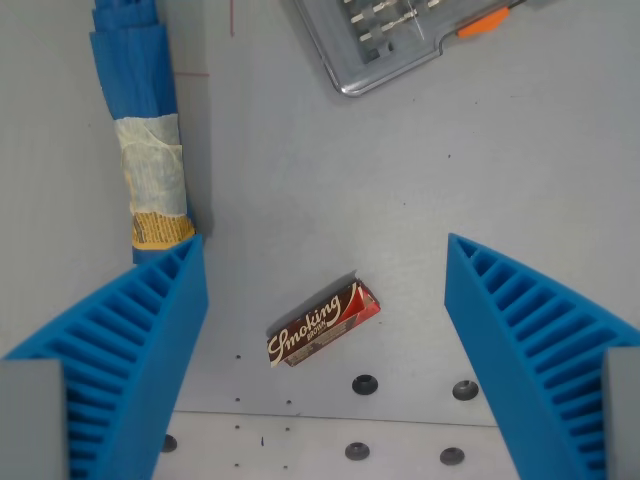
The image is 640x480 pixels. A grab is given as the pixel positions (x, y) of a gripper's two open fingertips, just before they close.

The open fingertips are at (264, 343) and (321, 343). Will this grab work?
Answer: No

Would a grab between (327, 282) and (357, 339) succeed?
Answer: Yes

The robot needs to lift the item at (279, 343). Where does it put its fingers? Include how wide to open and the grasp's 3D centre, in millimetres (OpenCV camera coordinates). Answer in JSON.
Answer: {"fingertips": [[301, 301], [344, 347]], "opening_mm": 46, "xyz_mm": [0, 51, 393]}

